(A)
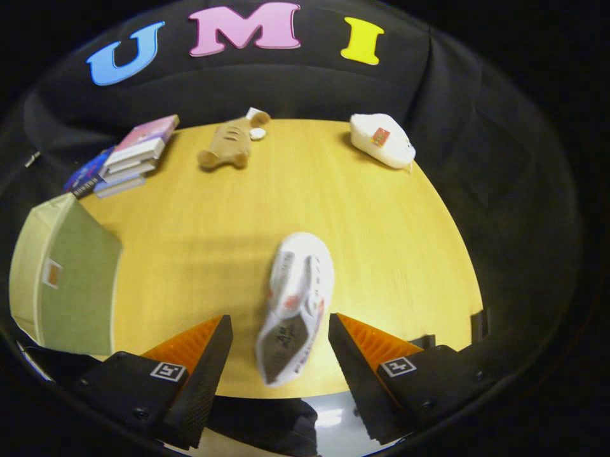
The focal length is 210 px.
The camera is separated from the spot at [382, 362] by 8 centimeters.
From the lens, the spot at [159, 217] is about 35 centimeters away.
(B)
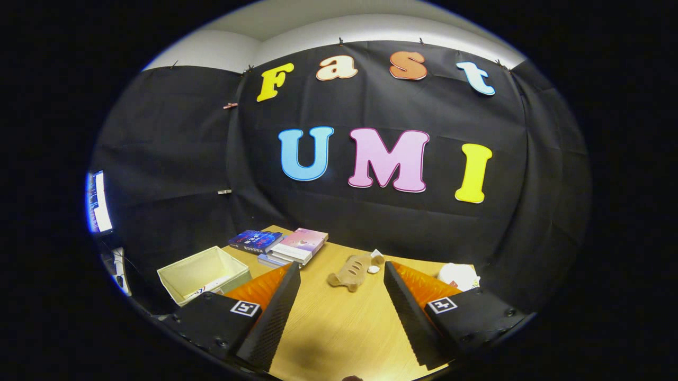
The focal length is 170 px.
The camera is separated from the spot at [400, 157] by 70 centimeters.
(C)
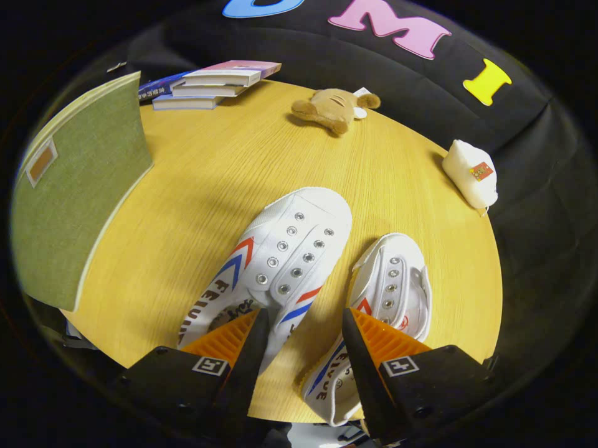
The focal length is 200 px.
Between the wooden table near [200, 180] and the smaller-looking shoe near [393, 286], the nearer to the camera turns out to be the smaller-looking shoe.
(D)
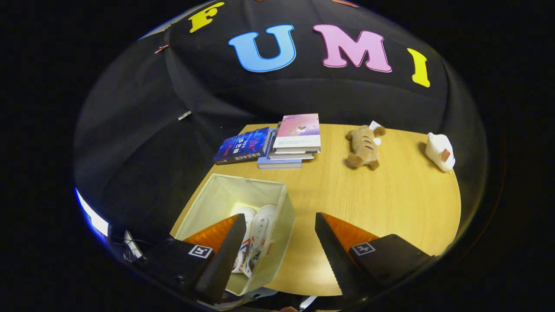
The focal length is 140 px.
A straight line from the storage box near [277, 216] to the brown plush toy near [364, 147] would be 38 centimeters long.
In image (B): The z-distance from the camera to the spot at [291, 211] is 98 centimeters.
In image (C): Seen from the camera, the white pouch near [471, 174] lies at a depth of 32 centimeters.
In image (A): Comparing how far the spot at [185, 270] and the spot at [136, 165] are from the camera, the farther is the spot at [136, 165].
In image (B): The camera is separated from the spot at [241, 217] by 108 centimeters.
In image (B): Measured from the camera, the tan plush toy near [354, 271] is 54 centimeters away.
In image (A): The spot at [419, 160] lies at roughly 74 centimeters from the camera.
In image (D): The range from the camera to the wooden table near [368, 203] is 34 centimeters.
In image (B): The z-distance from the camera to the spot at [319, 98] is 74 centimeters.
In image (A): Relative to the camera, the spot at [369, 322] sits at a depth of 27 centimeters.
